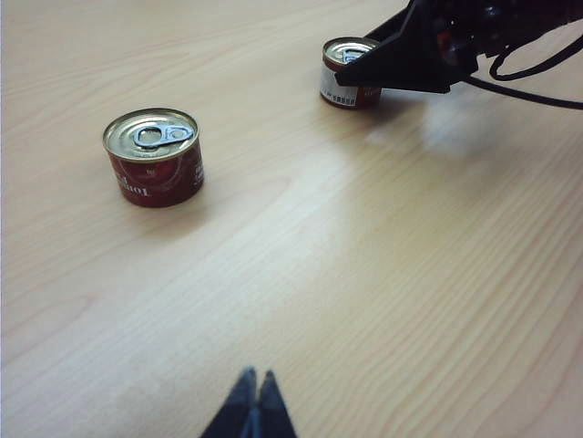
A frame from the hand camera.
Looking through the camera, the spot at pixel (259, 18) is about 484 millimeters away.
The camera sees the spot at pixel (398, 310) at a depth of 215 millimeters.
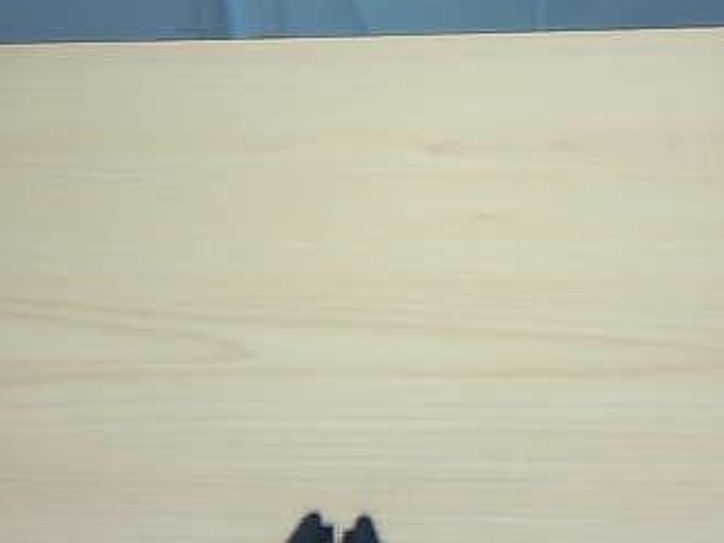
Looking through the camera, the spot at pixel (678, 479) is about 334 millimeters away.
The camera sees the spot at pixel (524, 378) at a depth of 386 millimeters.
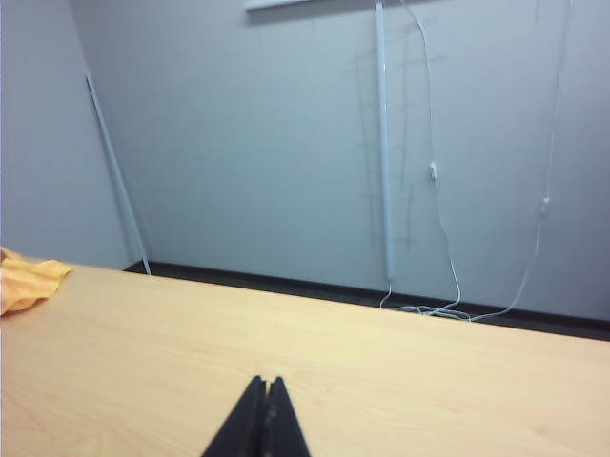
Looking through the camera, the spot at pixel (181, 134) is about 2349 millimeters away.
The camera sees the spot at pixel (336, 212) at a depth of 2207 millimeters.
